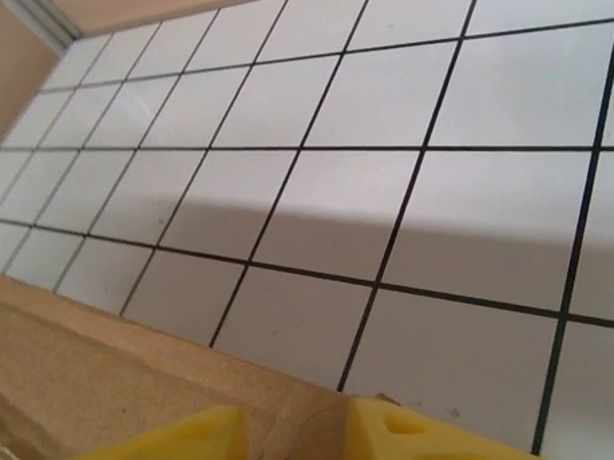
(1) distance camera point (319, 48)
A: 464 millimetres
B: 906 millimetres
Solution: A
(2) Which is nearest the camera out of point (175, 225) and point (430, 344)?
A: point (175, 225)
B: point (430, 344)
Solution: B
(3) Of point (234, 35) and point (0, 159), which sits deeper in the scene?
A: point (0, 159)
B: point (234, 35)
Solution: A
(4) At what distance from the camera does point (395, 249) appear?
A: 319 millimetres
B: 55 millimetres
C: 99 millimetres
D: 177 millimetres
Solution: A
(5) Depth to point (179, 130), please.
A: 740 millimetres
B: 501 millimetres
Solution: B
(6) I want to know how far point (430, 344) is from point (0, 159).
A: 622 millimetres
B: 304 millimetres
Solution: A
